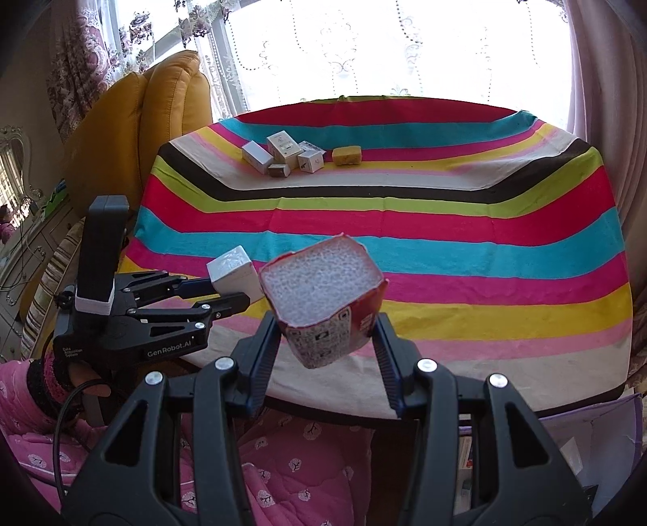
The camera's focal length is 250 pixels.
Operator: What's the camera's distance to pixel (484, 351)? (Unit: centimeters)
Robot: 20.3 cm
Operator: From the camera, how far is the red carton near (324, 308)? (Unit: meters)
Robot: 0.080 m
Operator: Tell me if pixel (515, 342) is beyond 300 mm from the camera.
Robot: no
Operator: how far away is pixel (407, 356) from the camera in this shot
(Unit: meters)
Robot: 0.082 m
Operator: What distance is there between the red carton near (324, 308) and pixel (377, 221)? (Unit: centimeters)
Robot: 32.1 cm
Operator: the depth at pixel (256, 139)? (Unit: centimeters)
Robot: 61.6 cm
